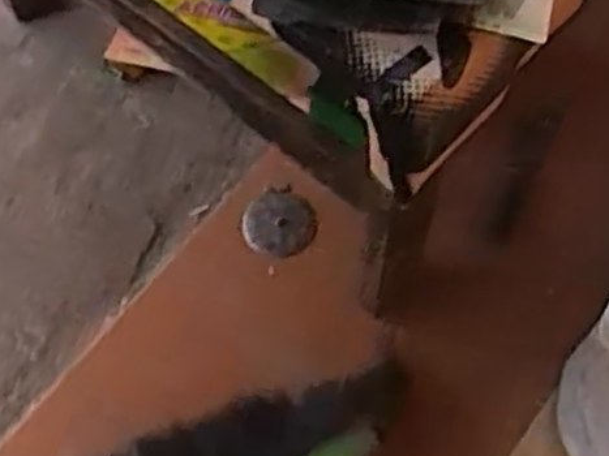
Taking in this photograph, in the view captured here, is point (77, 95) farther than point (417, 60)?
Yes

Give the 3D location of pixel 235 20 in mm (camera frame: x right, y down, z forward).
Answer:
(-76, -230, 1017)

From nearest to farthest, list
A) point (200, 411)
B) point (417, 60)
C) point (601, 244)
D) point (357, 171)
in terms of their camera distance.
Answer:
point (417, 60), point (357, 171), point (200, 411), point (601, 244)

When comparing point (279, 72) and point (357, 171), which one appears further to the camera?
point (279, 72)

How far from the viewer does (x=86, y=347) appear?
36.57 inches

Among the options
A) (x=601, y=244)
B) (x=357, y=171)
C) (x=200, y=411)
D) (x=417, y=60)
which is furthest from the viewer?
(x=601, y=244)

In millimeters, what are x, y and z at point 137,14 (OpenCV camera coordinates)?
(-163, -208, 895)

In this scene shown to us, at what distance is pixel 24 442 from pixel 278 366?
0.263 metres

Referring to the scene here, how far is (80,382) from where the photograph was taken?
3.071ft

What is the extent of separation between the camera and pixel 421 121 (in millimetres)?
622

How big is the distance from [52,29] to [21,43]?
0.041 metres

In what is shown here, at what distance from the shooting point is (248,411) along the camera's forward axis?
91.1 centimetres

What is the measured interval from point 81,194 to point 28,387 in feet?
0.723

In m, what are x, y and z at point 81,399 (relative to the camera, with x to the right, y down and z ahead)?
(-0.226, 0.174, 0.929)

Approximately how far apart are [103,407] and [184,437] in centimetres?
9.0

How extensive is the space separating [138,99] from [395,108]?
0.531m

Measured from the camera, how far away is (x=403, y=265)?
96.8cm

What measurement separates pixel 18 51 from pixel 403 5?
0.638 meters

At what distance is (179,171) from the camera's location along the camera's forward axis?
1014mm

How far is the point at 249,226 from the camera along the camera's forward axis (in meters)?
1.001

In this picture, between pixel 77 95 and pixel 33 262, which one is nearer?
pixel 33 262

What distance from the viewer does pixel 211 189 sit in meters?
0.999

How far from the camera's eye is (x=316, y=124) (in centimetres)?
85.3
